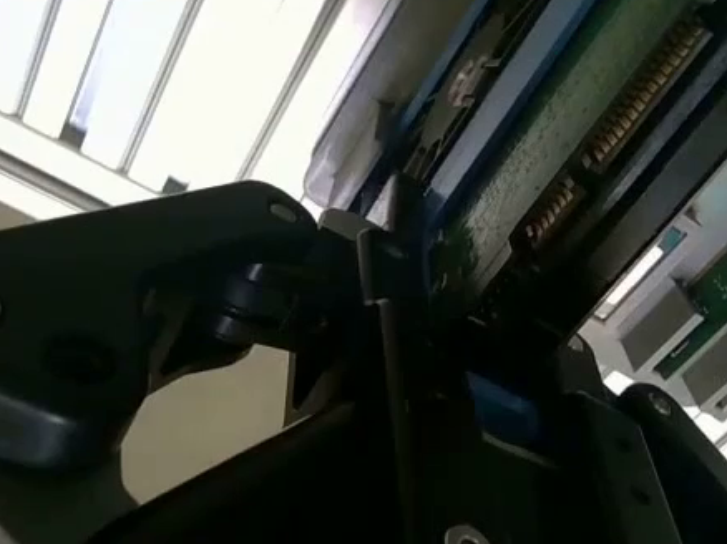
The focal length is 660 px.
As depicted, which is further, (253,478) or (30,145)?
(30,145)

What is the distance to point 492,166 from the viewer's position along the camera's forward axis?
0.417 ft

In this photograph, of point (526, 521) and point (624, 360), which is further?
point (624, 360)

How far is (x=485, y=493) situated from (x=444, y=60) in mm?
140

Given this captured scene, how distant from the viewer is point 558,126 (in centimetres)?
11.0

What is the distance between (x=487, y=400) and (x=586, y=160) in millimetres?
42

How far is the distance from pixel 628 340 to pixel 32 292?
0.794ft

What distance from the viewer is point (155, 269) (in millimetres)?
89

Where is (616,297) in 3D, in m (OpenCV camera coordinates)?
(0.101, 0.010, 0.255)

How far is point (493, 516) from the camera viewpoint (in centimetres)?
7.2

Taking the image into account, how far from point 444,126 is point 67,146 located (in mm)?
167

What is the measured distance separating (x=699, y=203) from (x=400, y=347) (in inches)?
7.42

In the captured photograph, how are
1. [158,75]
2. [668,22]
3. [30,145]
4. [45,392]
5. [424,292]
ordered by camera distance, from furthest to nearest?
[30,145] > [158,75] > [424,292] > [668,22] > [45,392]

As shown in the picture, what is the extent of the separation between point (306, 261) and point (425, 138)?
74 mm

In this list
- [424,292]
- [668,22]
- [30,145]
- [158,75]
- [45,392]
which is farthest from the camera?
[30,145]

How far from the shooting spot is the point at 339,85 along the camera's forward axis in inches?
9.22

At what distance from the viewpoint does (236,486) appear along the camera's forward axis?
0.237 ft

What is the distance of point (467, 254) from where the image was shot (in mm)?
122

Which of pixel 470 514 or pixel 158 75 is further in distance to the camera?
pixel 158 75

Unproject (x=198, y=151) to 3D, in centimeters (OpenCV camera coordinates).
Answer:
(-6.2, -4.6, 25.6)

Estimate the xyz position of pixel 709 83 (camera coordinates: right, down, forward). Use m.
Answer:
(0.050, -0.027, 0.091)

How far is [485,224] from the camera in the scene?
0.121 meters

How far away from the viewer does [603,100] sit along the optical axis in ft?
0.328
